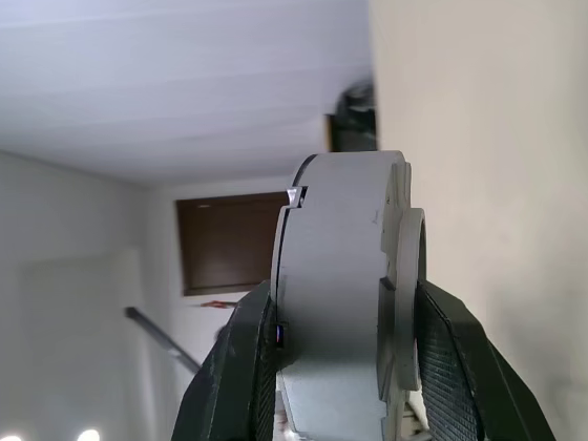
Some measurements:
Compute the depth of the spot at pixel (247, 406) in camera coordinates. Depth: 0.063 meters.
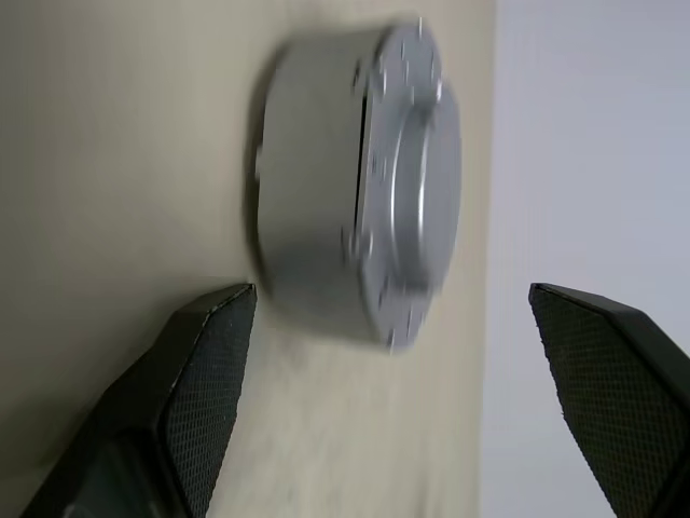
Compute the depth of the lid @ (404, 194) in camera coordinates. Depth: 0.101 meters.
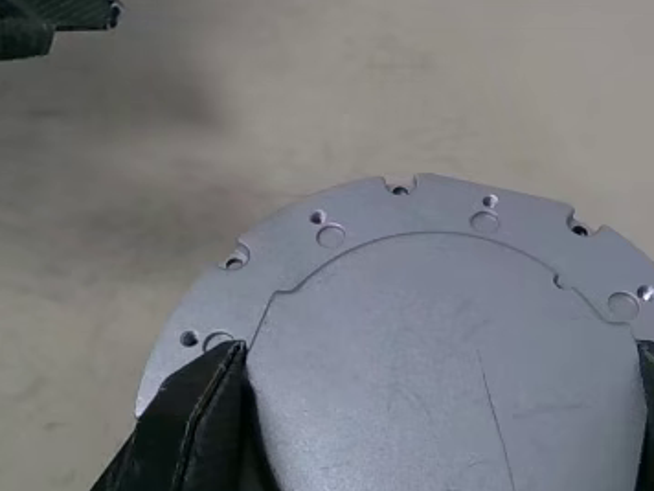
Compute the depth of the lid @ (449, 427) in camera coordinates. Depth: 0.091 meters.
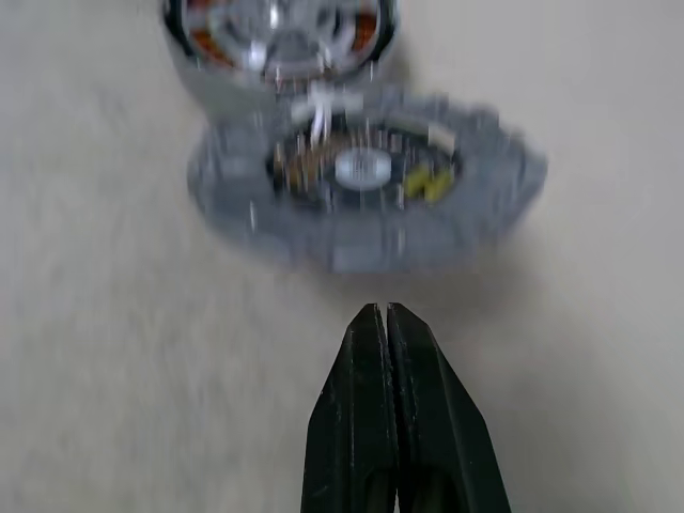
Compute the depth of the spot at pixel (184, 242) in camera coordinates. Depth: 0.143 meters.
